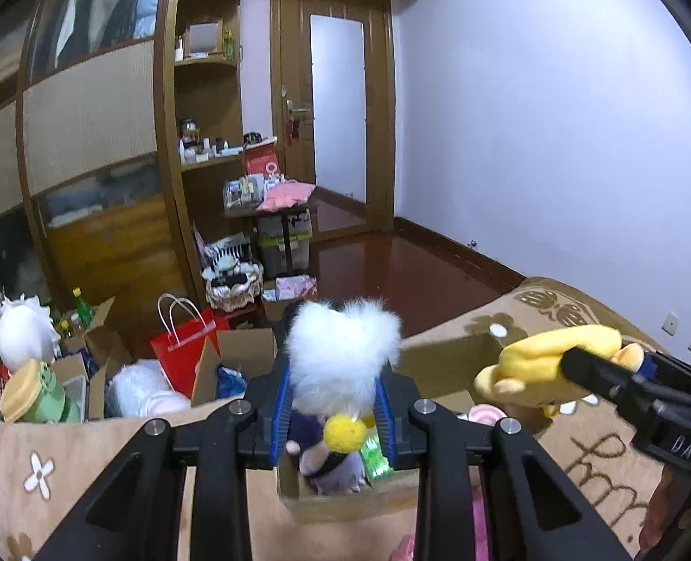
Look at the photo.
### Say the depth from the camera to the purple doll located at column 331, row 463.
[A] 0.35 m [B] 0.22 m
[B]

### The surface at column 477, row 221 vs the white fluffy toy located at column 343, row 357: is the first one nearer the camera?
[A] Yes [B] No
[B]

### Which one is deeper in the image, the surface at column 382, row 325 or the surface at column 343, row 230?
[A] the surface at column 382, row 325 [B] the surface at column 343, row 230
[B]

